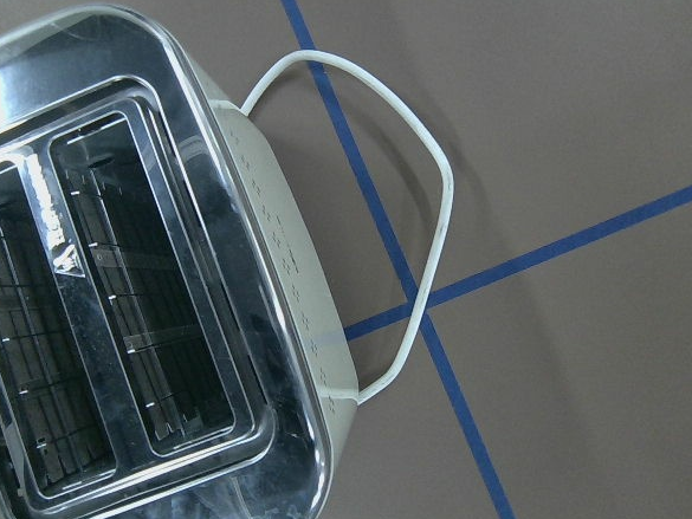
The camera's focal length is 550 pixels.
Input: Where in the image do you see a chrome toaster, and how far from the camera (in meters)? Format: JSON
Output: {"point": [142, 306], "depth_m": 0.268}
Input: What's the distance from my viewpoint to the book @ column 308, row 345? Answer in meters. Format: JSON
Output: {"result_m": null}
